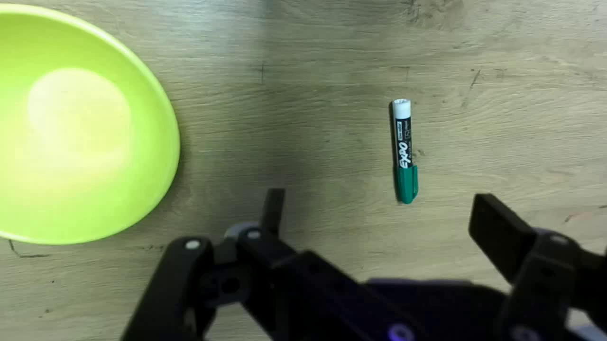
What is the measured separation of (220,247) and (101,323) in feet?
1.17

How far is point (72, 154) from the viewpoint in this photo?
310mm

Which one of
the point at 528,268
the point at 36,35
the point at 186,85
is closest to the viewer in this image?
the point at 528,268

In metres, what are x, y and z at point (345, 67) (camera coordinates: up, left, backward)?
(0.103, -0.040, -0.344)

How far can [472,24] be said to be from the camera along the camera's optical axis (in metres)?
0.36

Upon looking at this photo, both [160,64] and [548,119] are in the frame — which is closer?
[160,64]

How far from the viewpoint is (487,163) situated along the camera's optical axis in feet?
1.43

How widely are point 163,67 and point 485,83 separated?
338 mm

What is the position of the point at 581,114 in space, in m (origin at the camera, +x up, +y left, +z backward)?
(0.073, -0.352, -0.446)

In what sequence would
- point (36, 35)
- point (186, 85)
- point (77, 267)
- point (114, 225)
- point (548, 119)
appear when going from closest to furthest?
1. point (36, 35)
2. point (114, 225)
3. point (186, 85)
4. point (77, 267)
5. point (548, 119)

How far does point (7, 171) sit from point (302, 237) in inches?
11.05

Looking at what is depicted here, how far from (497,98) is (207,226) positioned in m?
0.36

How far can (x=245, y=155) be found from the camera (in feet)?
1.15

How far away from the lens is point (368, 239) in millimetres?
433

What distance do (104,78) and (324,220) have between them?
25.9 cm

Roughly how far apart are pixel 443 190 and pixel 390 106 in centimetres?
13.7

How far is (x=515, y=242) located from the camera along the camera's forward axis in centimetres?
12.6

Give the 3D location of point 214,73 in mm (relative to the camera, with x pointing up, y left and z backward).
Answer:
(91, 84, -319)

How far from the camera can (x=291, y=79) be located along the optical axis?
0.33 meters

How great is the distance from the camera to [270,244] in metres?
0.11

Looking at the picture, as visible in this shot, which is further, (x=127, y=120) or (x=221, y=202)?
(x=221, y=202)

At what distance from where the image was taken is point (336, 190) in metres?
0.39

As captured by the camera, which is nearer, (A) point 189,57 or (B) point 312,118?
(A) point 189,57
